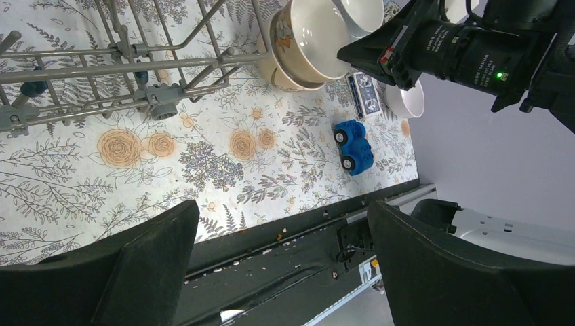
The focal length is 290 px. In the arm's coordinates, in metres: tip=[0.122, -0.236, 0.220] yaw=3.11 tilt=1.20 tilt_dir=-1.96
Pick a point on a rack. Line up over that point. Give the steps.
Rack: pixel (154, 98)
Going straight down, the gripper lands at: (151, 211)
Offset right in the image ≈ -0.032 m
Offset up in the image ≈ 0.089 m
Image right, in the arm's axes = (cos(yaw), sin(yaw)) = (cos(3.11), sin(3.11)) = (-1.000, 0.032)
Image up, in the arm's axes = (-sin(yaw), cos(yaw)) = (-0.032, -1.000)
Move = offset right · image right + offset up · image up = -0.032 · (-1.000, 0.032) + 0.089 · (-0.032, -1.000) = (0.029, -0.090) m
New position = tip + move = (0.122, -0.236) + (0.029, -0.090) = (0.151, -0.326) m
Distance to move = √(0.029² + (-0.090)²) = 0.095 m
Lined up before the move (within 0.02 m)? 0.095 ≥ 0.02, so no
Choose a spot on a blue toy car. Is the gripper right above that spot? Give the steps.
Blue toy car: pixel (352, 142)
Going straight down, the gripper lands at: (151, 211)
Offset right in the image ≈ 0.310 m
Offset up in the image ≈ 0.128 m
Image right, in the arm's axes = (cos(yaw), sin(yaw)) = (cos(3.11), sin(3.11)) = (-1.000, 0.032)
Image up, in the arm's axes = (-sin(yaw), cos(yaw)) = (-0.032, -1.000)
Move = offset right · image right + offset up · image up = 0.310 · (-1.000, 0.032) + 0.128 · (-0.032, -1.000) = (-0.314, -0.118) m
New position = tip + move = (0.122, -0.236) + (-0.314, -0.118) = (-0.192, -0.354) m
Distance to move = √((-0.314)² + (-0.118)²) = 0.335 m
Lined up (within 0.02 m)? 0.335 ≥ 0.02, so no
